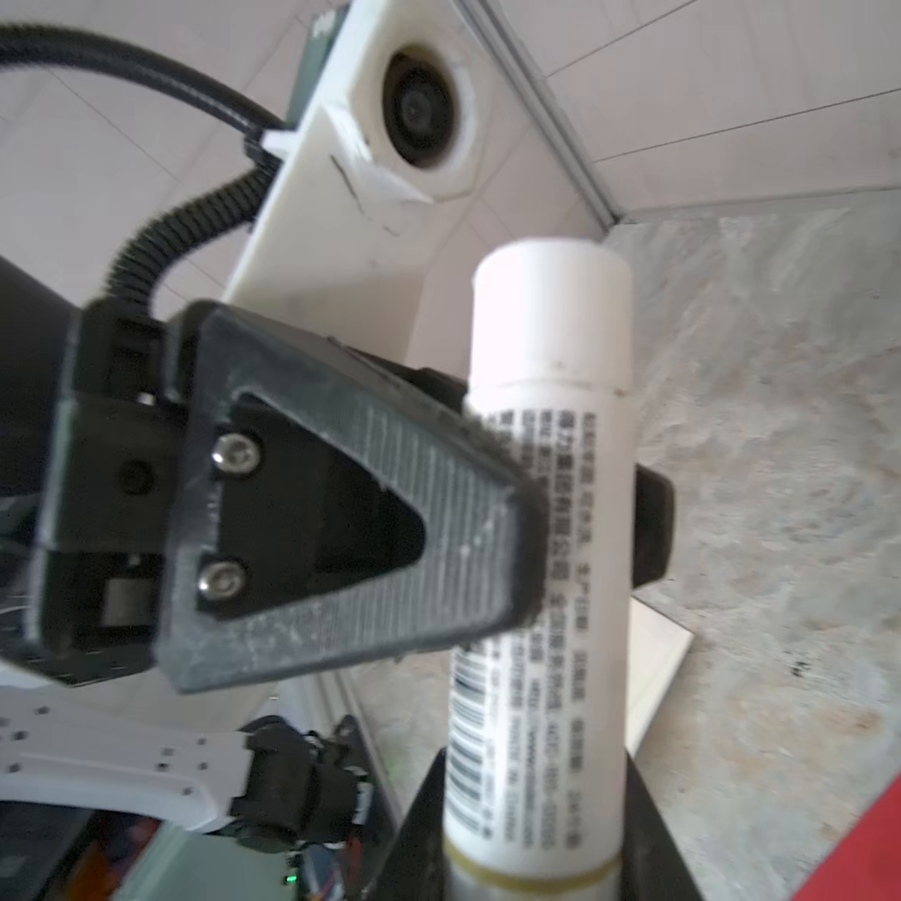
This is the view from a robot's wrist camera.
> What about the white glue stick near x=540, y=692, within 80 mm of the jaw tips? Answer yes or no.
yes
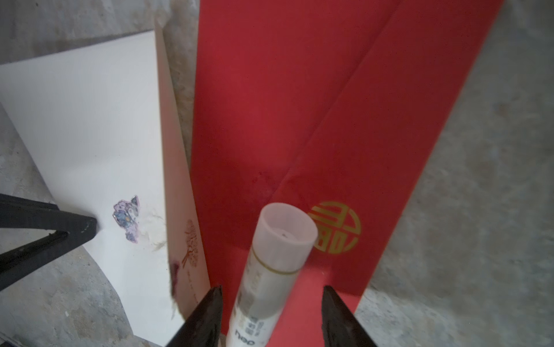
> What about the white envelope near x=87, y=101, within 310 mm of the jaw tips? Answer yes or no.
yes
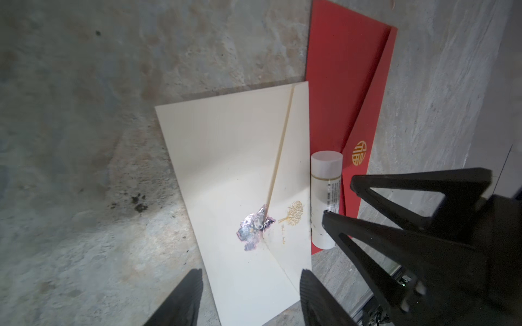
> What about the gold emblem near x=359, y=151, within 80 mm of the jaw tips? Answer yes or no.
no
